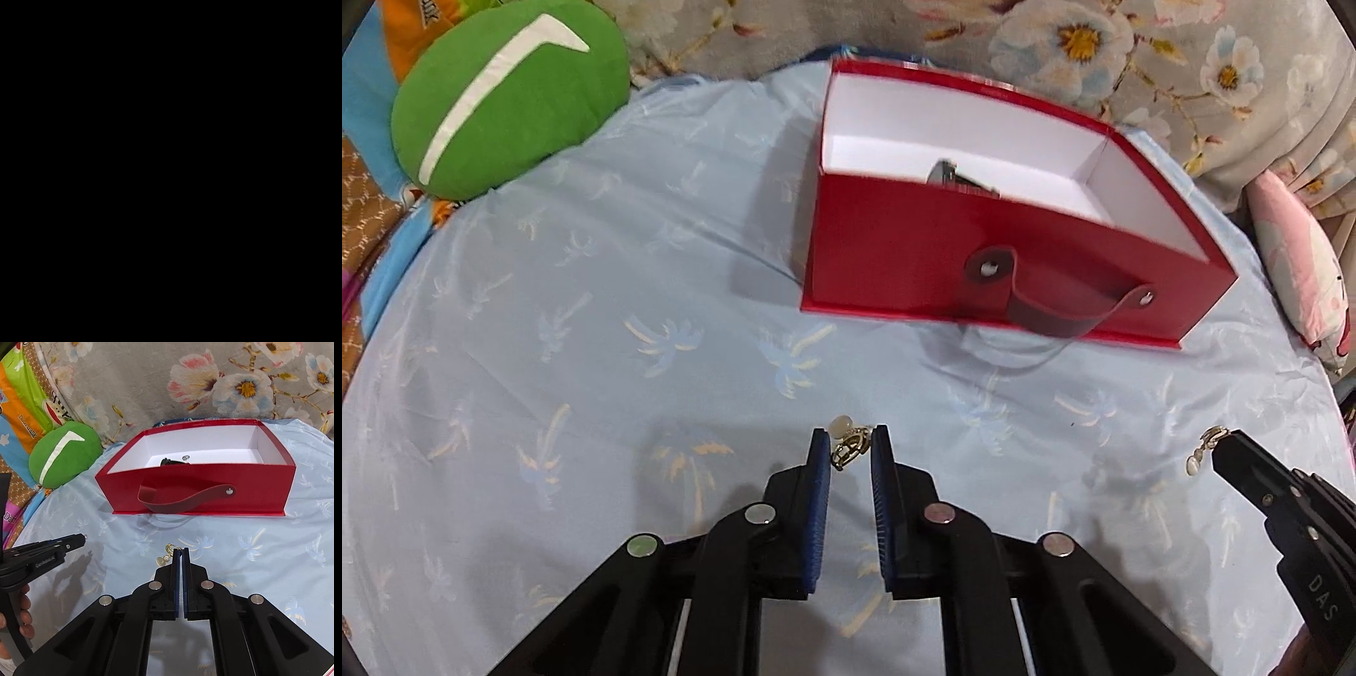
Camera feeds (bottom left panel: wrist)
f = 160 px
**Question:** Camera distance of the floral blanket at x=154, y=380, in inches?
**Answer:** The camera is 15.9 inches from the floral blanket at x=154, y=380.

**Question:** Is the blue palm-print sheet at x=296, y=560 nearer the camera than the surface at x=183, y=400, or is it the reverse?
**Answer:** The nearer one is the blue palm-print sheet at x=296, y=560.

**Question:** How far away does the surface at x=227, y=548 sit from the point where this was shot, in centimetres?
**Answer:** Its depth is about 20.0 centimetres.

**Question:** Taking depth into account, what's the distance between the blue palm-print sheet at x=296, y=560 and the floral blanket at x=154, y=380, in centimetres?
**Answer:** Best guess: 60.1 centimetres.

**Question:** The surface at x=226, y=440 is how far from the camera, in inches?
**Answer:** About 14.9 inches from the camera.

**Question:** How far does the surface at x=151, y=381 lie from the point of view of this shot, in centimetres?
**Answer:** It's about 40.8 centimetres away.

